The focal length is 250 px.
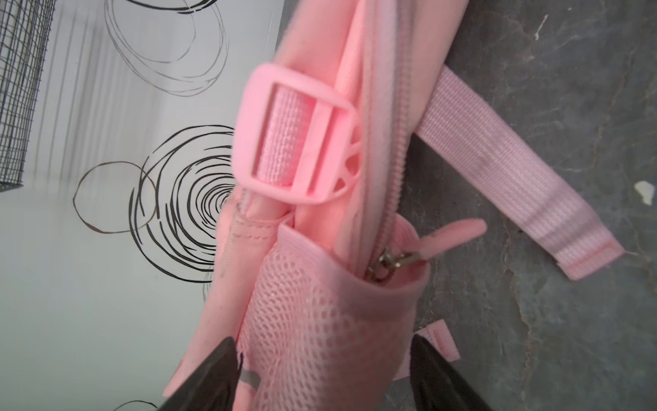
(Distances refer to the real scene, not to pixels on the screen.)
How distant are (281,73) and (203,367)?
8.3cm

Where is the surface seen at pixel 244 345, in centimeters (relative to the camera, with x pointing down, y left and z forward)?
(4.9, 3.2, 9.5)

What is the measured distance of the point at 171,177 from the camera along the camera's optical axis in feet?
1.605

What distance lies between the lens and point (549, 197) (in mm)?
118

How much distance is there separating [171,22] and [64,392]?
63.8cm

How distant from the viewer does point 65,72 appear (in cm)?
38.4

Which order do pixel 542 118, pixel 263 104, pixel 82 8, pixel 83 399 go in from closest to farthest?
1. pixel 263 104
2. pixel 542 118
3. pixel 82 8
4. pixel 83 399

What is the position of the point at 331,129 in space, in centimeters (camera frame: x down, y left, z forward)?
(-2.1, -0.1, 7.5)

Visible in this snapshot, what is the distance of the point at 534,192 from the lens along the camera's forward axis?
0.384 ft

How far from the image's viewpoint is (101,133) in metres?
0.420

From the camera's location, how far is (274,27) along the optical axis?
0.557 m

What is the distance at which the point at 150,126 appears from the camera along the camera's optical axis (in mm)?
458

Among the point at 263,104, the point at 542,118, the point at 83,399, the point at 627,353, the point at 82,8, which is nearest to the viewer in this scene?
the point at 263,104

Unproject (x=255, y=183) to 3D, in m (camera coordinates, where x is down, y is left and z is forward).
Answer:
(-0.006, 0.022, 0.077)

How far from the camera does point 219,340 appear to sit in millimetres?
98

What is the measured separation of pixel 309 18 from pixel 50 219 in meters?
0.549

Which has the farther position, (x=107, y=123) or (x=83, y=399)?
(x=83, y=399)

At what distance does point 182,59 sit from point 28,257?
1.285 ft

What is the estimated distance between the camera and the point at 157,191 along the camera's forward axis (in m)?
0.480

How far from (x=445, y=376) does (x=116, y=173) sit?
555mm

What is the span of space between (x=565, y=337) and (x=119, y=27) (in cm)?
64.8

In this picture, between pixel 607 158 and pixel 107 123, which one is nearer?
pixel 607 158

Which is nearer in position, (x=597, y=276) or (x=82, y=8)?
(x=597, y=276)
